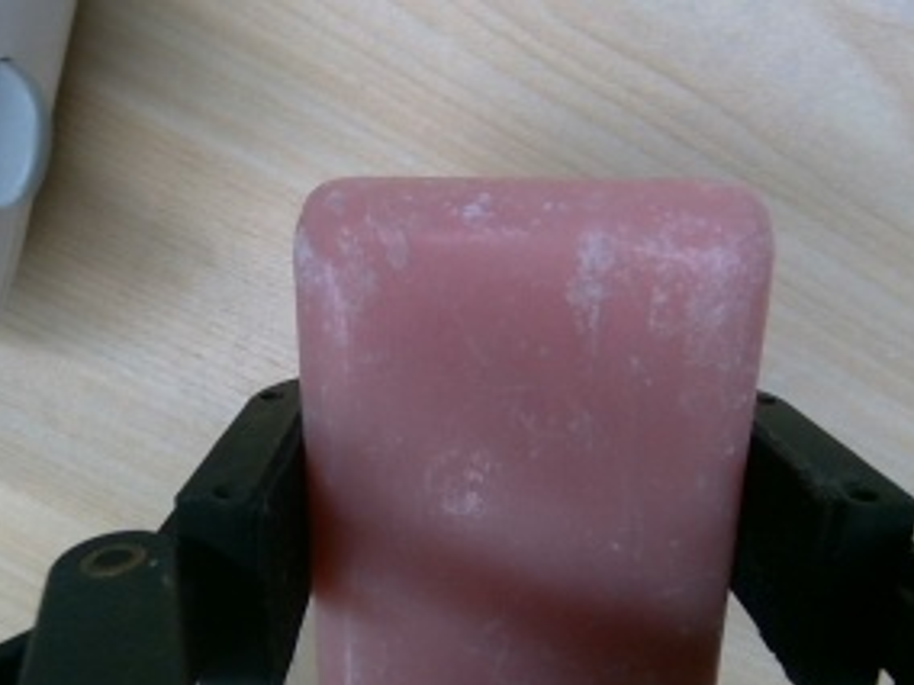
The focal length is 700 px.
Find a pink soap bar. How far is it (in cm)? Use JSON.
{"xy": [532, 313], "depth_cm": 7.0}
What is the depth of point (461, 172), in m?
0.135
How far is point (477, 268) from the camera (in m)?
0.069
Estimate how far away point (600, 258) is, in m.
0.068
